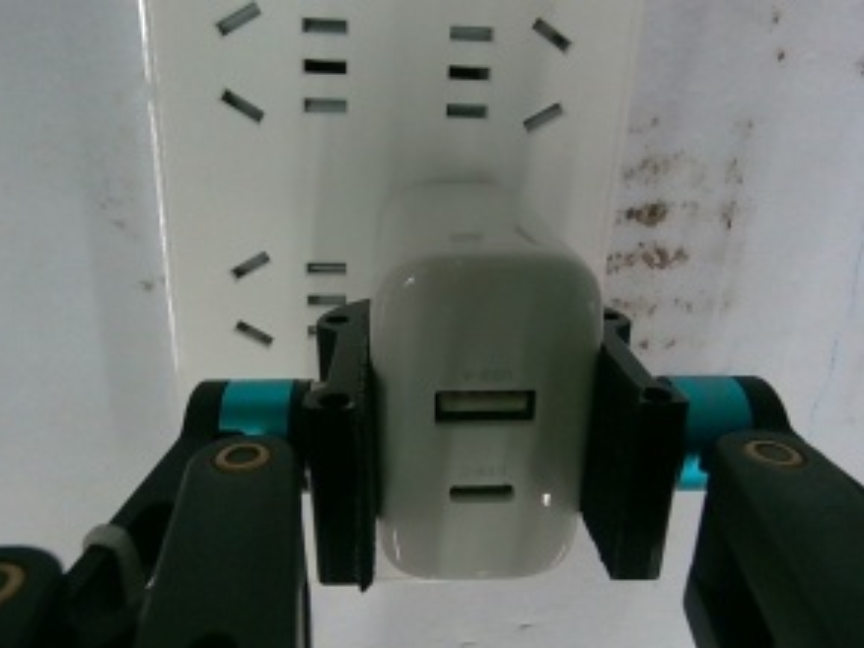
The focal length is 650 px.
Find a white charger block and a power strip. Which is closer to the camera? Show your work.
White charger block: pixel (486, 303), depth ≈ 8.5 cm
Power strip: pixel (338, 99), depth ≈ 11.3 cm
Comparison: 8.5 < 11.3
Answer: white charger block
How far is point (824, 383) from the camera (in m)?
0.181
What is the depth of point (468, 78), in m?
0.115
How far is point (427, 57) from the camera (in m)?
0.112
